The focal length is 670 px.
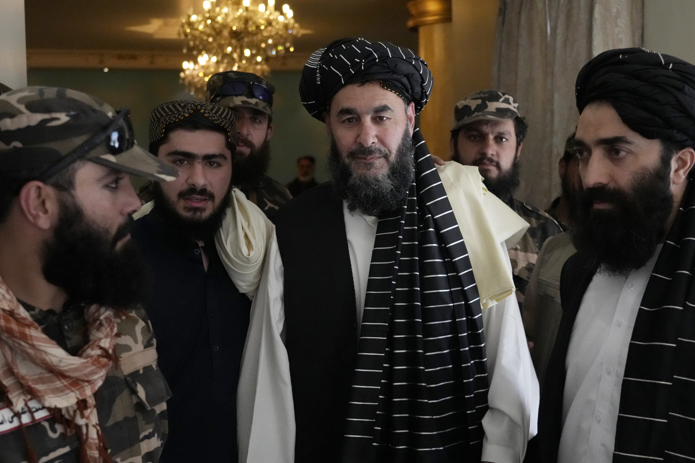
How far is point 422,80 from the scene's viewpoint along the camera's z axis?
213cm

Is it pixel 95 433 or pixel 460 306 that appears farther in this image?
pixel 460 306

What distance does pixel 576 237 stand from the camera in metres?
1.86

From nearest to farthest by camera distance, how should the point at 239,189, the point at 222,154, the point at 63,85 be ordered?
the point at 222,154 < the point at 239,189 < the point at 63,85

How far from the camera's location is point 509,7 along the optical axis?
16.4 feet

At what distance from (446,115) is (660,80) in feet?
17.5

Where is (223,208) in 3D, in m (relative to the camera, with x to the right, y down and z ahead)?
(-0.41, -0.08, 2.21)

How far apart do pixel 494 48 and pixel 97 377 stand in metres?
4.47

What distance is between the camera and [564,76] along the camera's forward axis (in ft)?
14.5

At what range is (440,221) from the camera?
1957 mm

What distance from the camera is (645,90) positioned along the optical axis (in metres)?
1.64

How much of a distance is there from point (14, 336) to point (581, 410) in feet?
4.36

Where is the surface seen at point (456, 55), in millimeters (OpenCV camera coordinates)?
(1021, -1646, 6297)

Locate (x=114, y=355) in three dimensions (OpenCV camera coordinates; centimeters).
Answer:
(-55, 29, 157)

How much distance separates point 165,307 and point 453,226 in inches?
36.1

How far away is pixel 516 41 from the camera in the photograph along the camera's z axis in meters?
4.94

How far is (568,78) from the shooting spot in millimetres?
4382

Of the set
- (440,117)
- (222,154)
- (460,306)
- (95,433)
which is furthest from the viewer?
(440,117)

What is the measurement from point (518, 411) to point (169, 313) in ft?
3.51

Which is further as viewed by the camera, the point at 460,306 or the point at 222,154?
the point at 222,154

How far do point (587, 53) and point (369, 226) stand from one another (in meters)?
2.77

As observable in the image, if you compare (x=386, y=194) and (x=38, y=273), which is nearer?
(x=38, y=273)

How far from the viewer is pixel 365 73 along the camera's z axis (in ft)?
6.67
